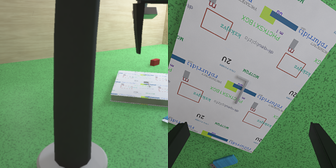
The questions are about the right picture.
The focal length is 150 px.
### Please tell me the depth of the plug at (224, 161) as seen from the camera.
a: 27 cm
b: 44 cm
a

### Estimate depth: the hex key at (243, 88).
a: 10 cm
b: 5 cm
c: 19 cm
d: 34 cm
c

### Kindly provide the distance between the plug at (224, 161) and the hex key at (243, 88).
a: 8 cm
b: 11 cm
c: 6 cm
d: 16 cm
d

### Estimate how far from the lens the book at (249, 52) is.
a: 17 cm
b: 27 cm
a

